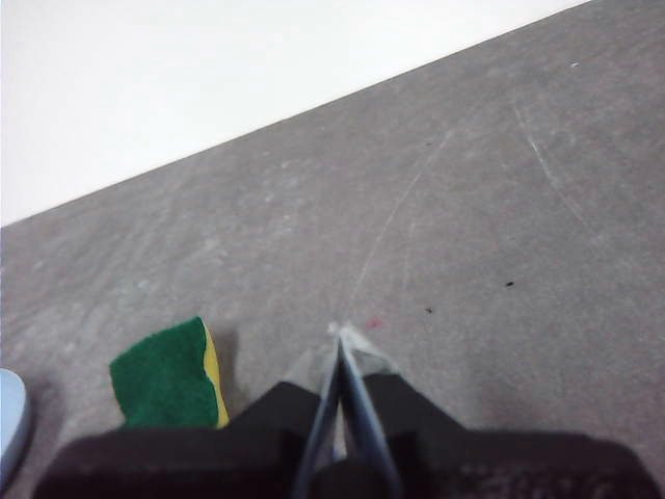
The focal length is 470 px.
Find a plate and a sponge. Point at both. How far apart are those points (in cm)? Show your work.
Plate: pixel (9, 420), depth ≈ 34.1 cm
Sponge: pixel (167, 376), depth ≈ 28.9 cm
Offset across the image ≈ 14.3 cm
Depth offset = 34.1 − 28.9 = 5.2 cm
Total distance = √(offset across the image² + depth offset²) = √(14.3² + 5.2²) = 15.2 cm
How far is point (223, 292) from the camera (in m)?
0.399
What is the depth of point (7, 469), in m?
0.302
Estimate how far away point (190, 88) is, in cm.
70.1
